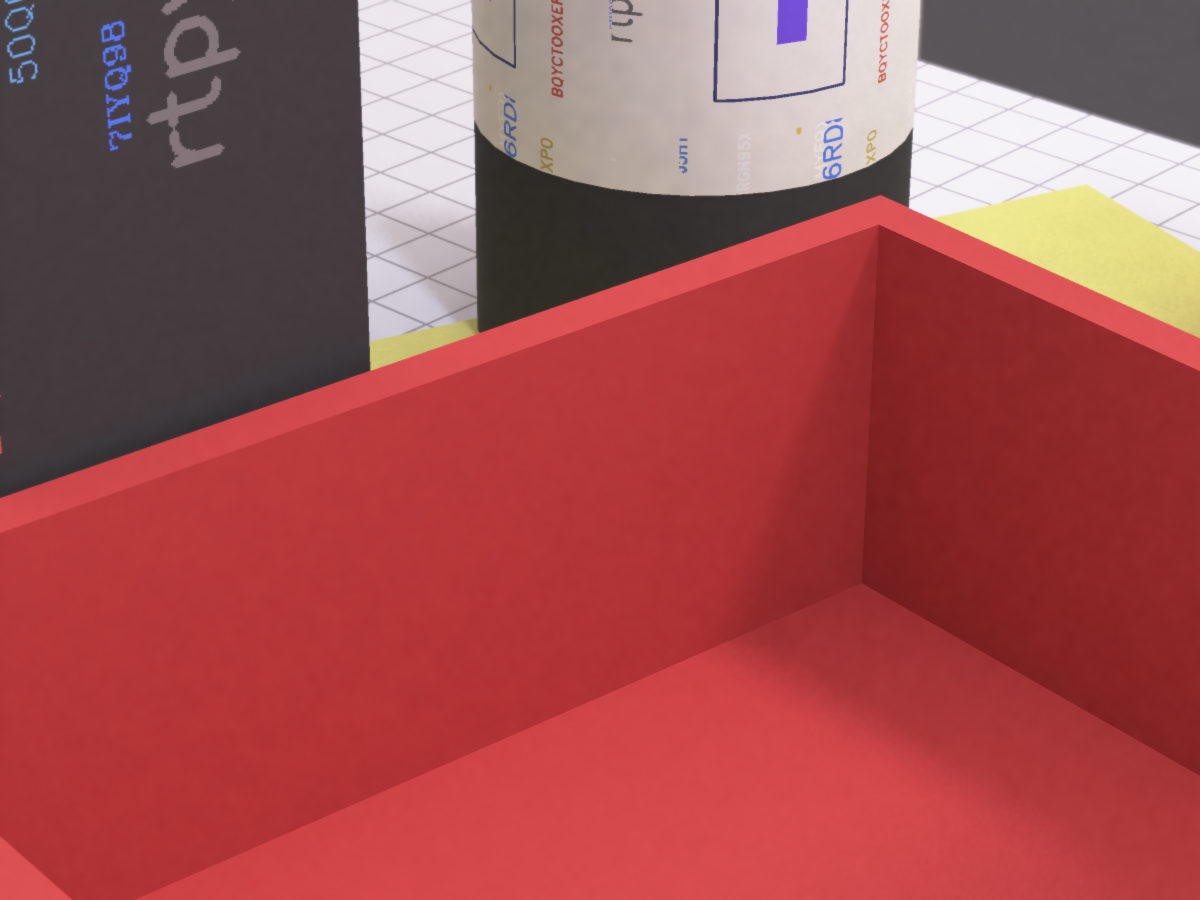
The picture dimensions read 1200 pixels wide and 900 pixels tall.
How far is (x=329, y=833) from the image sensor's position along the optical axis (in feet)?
1.40

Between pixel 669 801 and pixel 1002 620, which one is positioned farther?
pixel 1002 620

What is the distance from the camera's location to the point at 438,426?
1.363ft

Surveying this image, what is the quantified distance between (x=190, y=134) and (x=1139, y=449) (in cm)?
13.3

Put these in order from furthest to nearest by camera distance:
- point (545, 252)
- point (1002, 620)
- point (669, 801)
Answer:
point (545, 252) > point (1002, 620) > point (669, 801)

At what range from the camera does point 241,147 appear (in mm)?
395

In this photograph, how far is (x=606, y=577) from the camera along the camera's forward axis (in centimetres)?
44.7

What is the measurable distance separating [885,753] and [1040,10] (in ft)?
9.63

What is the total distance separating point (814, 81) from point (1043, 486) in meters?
0.10

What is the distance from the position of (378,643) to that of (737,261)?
0.07 m

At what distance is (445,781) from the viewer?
1.431 feet

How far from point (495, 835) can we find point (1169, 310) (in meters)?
0.20

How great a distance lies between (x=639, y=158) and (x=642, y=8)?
26 millimetres

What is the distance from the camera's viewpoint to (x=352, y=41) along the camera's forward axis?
0.40 m

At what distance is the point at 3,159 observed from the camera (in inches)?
14.60

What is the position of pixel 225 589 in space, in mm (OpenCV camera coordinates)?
(-47, 17, 402)

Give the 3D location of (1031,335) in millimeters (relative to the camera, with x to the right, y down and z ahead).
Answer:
(59, -16, 438)

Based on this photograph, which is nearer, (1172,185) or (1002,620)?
(1002,620)

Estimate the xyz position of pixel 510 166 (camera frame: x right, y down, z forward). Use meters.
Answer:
(-0.015, -0.047, 0.536)

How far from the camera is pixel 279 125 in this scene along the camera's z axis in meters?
0.40

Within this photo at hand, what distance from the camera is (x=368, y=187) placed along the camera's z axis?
2.067 ft

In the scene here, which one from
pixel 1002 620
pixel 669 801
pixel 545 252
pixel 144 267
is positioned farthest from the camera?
pixel 545 252
